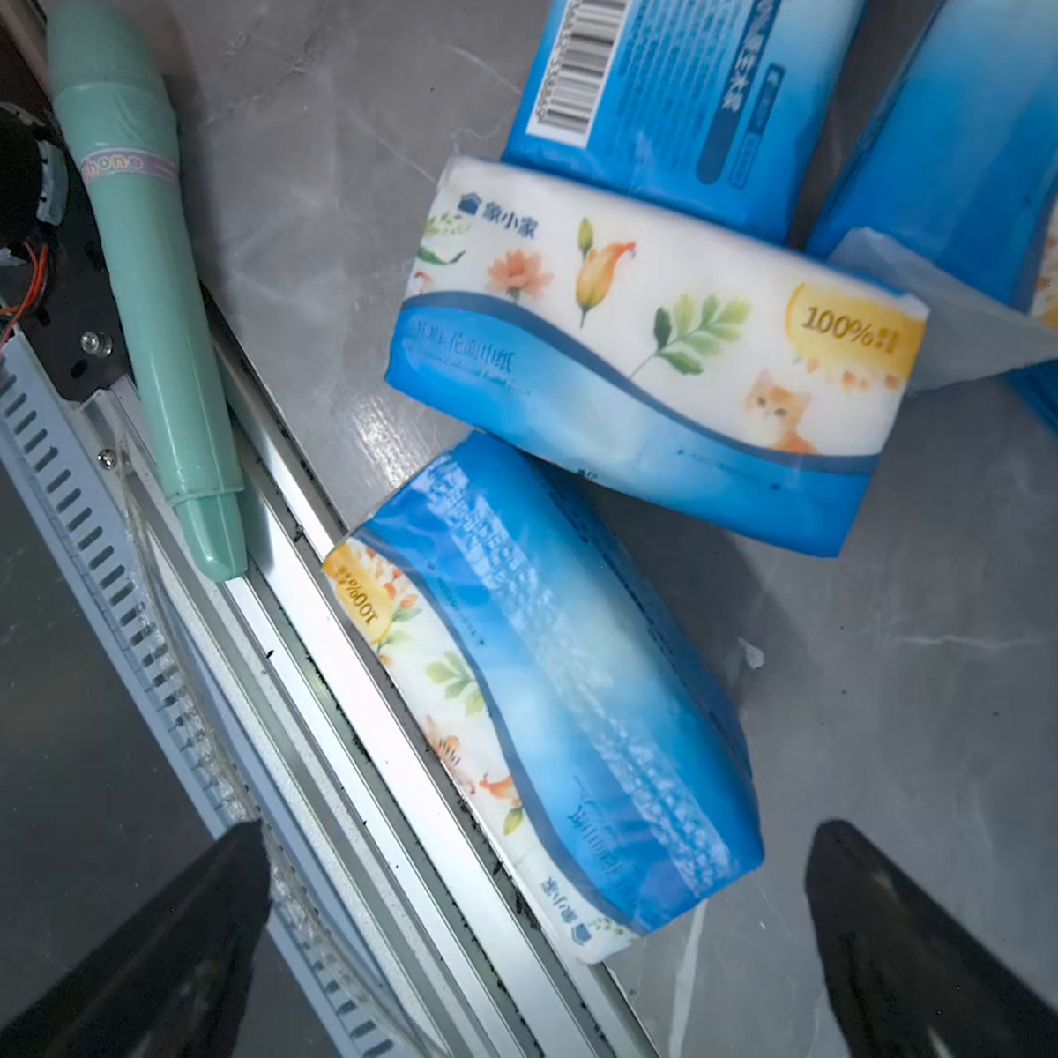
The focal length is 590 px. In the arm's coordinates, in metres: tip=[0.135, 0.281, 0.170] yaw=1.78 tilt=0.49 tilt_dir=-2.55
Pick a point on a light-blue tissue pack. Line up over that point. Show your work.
Light-blue tissue pack: at (567, 703)
Where the gripper would land: (593, 717)
Error right in the picture ~ -0.008 m
Error up in the picture ~ 0.003 m
Picture right, in the arm's axes = (cos(yaw), sin(yaw)) = (cos(1.78), sin(1.78)) = (-0.208, 0.978)
Picture up, in the arm's axes = (-sin(yaw), cos(yaw)) = (-0.978, -0.208)
Move = error right * picture right + error up * picture up = -0.008 * (-0.208, 0.978) + 0.003 * (-0.978, -0.208) = (-0.001, -0.008) m
New position = tip + move = (0.135, 0.281) + (-0.001, -0.008) = (0.134, 0.273) m
Distance to move = sqrt((-0.001)**2 + (-0.008)**2) = 0.008 m
Lined up before the move (within 0.02 m)? 0.008 < 0.02, so yes
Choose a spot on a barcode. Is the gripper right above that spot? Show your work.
Barcode: at (584, 49)
Where the gripper would land: (593, 717)
Error right in the picture ~ -0.006 m
Error up in the picture ~ 0.176 m
Picture right, in the arm's axes = (cos(yaw), sin(yaw)) = (cos(1.78), sin(1.78)) = (-0.208, 0.978)
Picture up, in the arm's axes = (-sin(yaw), cos(yaw)) = (-0.978, -0.208)
Move = error right * picture right + error up * picture up = -0.006 * (-0.208, 0.978) + 0.176 * (-0.978, -0.208) = (-0.171, -0.042) m
New position = tip + move = (0.135, 0.281) + (-0.171, -0.042) = (-0.036, 0.239) m
Distance to move = sqrt((-0.171)**2 + (-0.042)**2) = 0.176 m
Lined up (within 0.02 m)? 0.176 >= 0.02, so no
